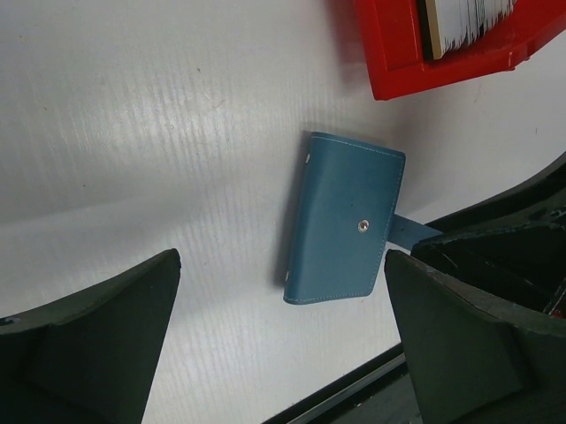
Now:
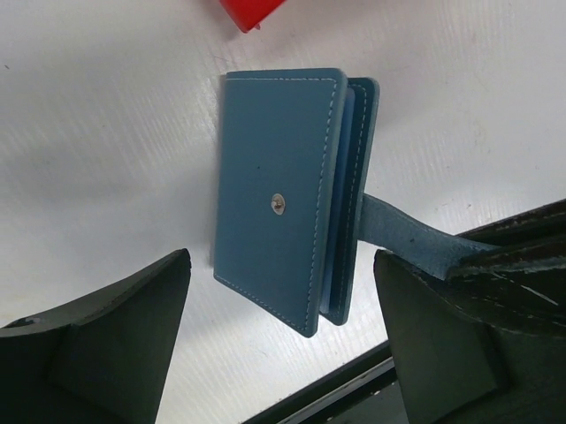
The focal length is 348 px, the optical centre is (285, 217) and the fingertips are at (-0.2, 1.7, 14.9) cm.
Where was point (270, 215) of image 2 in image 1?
[356, 233]
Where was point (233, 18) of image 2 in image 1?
[371, 89]
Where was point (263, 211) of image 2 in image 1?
[352, 231]
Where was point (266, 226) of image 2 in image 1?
[353, 239]
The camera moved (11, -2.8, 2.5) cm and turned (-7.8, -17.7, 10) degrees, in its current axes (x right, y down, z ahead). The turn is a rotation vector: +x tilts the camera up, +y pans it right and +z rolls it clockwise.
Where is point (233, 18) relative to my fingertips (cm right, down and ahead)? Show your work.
In image 1: (371, 89)
Lens distortion: small
Corrected for the turn = (371, 89) rotated by (7.8, 17.7, -10) degrees = (475, -17)
Disparity in x = 475 - 233 = 242 px
Pixels from centre = 475 - 285 = 190 px
Depth = (focal length · move right - pixels from centre · move ahead) / disparity = (348 · 11 - 190 · 2.5) / 242 = (3828 - 475) / 242 = 3353 / 242 = 13.9 cm
Right of the camera ≈ -2.1 cm
Down from the camera ≈ -8.1 cm
From the fingertips = (right, down, depth) - fingertips = (-2.1, -8.1, 13.9) - (-0.2, 1.7, 14.9) = (-1.9, -9.8, -1.0) cm
Between the fingers? no
